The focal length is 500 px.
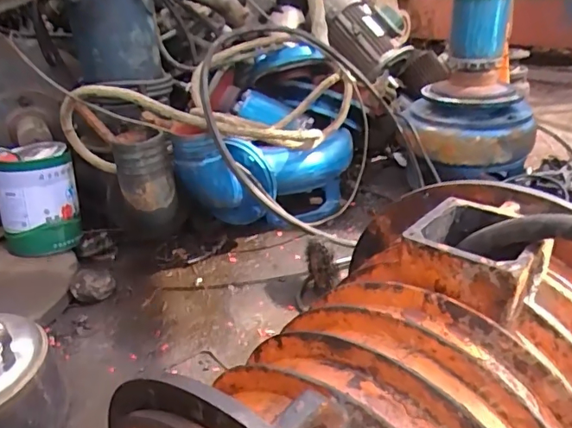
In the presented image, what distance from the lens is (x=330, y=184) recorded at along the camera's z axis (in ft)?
4.498

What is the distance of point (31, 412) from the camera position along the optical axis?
2.244ft

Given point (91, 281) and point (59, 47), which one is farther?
point (59, 47)

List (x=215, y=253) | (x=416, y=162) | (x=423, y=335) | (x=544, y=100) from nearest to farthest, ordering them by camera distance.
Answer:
(x=423, y=335), (x=215, y=253), (x=416, y=162), (x=544, y=100)

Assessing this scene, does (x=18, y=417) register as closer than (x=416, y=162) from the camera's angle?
Yes

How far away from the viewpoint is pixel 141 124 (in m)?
1.020

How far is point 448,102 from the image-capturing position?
1250 millimetres

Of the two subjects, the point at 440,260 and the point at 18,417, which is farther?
the point at 18,417

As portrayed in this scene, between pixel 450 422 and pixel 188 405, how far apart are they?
6.63 inches

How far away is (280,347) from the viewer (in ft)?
1.396

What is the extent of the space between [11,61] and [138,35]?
0.346m

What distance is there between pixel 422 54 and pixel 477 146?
632 mm

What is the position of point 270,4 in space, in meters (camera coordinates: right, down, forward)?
(-0.047, -0.645, 1.536)

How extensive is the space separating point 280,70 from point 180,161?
1.543 ft

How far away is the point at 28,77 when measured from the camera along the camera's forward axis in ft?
4.227

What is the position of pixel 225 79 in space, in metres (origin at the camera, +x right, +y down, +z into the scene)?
(-0.158, -0.348, 1.291)

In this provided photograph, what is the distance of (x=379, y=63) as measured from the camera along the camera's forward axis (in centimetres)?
145.1

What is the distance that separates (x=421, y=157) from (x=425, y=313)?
94.8cm

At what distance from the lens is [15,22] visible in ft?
4.476

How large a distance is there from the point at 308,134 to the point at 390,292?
62.0 cm

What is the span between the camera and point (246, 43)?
123.7 cm

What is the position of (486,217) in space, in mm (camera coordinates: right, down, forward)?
(190, 3, 471)

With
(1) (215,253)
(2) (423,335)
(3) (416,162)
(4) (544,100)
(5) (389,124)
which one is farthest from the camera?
(4) (544,100)
